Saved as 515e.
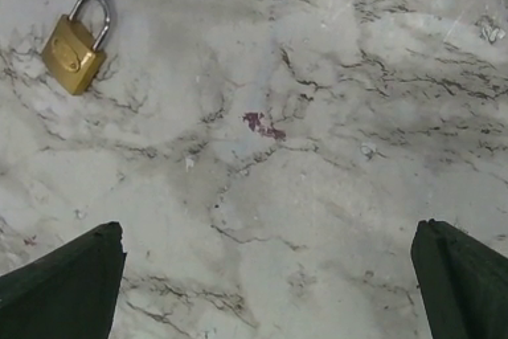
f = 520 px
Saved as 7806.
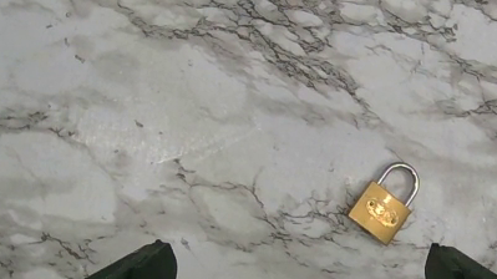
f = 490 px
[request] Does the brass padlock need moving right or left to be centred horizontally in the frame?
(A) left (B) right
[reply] (A)
